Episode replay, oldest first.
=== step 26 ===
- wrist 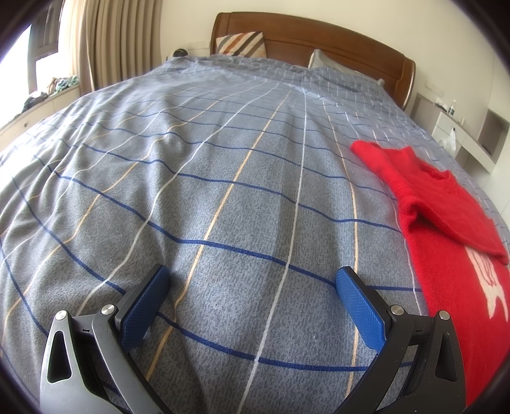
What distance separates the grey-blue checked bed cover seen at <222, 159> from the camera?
about 16.5 centimetres
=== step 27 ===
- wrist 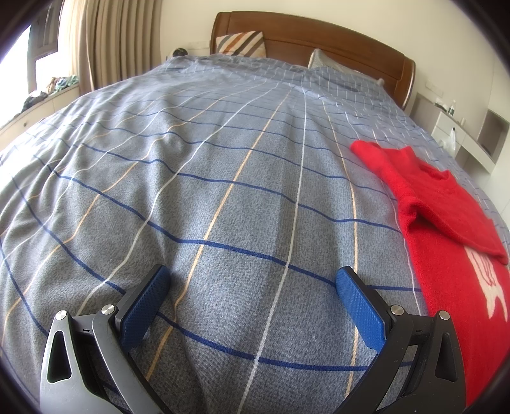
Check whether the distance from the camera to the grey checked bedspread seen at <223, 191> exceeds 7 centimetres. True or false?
true
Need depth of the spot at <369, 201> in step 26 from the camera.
about 14.8 centimetres
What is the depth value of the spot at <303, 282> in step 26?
about 8.8 centimetres
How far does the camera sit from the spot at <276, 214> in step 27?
about 12.4 centimetres
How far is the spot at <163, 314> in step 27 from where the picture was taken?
about 7.5 centimetres
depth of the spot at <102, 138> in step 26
about 17.6 centimetres
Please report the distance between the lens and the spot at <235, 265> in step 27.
about 9.1 centimetres
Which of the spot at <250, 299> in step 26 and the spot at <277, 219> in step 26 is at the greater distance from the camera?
the spot at <277, 219> in step 26
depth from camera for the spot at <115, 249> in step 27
about 9.1 centimetres
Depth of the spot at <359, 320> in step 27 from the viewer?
about 6.9 centimetres
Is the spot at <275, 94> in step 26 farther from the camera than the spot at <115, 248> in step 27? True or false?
true
